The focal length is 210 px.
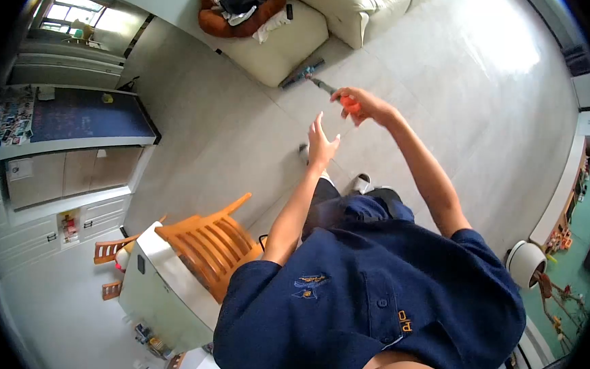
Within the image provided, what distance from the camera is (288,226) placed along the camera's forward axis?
1.536ft

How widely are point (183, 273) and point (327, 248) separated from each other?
1346mm

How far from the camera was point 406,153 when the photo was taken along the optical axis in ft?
1.274

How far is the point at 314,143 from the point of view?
23.68 inches

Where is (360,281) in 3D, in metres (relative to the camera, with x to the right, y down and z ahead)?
(0.089, 0.131, 0.252)

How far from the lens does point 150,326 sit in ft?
4.369

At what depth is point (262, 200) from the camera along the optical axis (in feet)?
5.437

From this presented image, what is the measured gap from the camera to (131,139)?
1745mm

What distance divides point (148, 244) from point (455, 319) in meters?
1.665

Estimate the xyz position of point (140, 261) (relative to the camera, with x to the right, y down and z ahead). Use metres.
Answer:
(-1.150, 0.565, 1.166)

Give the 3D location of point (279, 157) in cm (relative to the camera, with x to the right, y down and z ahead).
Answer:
(-11.7, -20.8, 162.1)

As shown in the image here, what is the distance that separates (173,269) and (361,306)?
148.0 cm

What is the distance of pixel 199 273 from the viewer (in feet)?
2.535

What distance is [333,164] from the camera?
1.548 metres

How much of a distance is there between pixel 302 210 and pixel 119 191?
10.295 feet

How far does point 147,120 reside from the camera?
180.9cm

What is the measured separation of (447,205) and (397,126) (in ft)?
0.619
